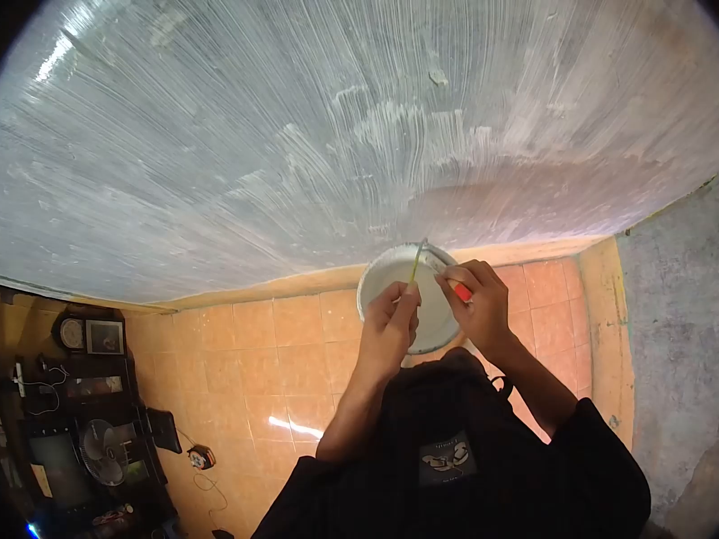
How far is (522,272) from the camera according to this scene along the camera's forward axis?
1413mm

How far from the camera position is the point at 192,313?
1.66 m

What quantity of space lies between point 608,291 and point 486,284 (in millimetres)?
1484

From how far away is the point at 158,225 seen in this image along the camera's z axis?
1.643ft

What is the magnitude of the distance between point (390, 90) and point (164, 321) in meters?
2.11

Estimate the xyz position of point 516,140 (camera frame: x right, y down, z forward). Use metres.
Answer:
(0.265, -0.225, 0.380)

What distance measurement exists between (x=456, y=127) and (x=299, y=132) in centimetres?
23.0

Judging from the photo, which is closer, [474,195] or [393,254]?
[393,254]

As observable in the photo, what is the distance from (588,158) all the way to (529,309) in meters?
1.19

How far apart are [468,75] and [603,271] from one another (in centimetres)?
153.6

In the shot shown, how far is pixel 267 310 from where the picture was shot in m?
1.58

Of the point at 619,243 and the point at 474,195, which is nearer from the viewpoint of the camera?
the point at 474,195

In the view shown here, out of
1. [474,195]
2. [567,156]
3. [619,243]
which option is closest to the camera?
[567,156]

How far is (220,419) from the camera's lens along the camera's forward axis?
146.8 centimetres

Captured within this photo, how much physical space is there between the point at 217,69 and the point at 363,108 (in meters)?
0.19

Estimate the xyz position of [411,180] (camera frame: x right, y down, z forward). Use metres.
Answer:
(0.098, -0.173, 0.511)

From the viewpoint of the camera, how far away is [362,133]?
1.196ft

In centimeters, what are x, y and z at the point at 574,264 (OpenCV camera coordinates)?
(136.7, -4.3, 137.1)

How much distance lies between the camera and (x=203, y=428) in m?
1.45

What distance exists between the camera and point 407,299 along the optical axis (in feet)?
1.05

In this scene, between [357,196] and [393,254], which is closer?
[393,254]

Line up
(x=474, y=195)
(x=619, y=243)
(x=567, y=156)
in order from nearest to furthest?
(x=567, y=156), (x=474, y=195), (x=619, y=243)

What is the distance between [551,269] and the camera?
1388mm
